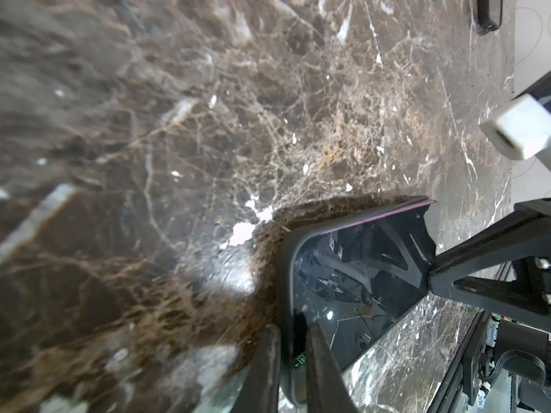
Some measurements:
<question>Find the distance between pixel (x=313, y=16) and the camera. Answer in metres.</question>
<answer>0.105 metres</answer>
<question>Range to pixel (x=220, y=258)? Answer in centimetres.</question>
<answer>8.4 centimetres</answer>
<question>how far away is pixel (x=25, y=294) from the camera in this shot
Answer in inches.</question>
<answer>2.2 inches</answer>
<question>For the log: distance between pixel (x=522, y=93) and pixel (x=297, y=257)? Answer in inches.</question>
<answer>6.4 inches</answer>
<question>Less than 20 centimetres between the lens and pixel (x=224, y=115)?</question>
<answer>Yep</answer>
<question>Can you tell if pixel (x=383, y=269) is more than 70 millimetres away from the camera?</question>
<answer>Yep</answer>
